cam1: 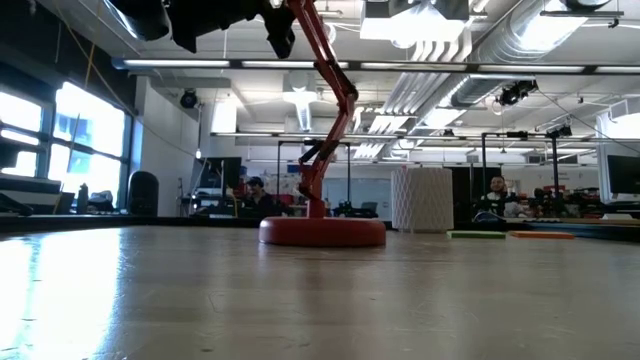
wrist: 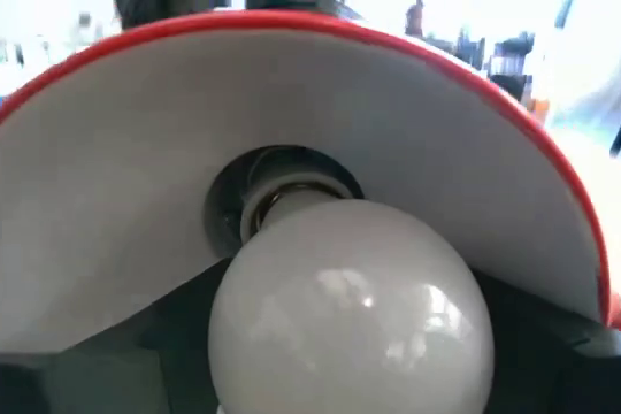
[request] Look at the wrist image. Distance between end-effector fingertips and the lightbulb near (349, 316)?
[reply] 5.0 cm
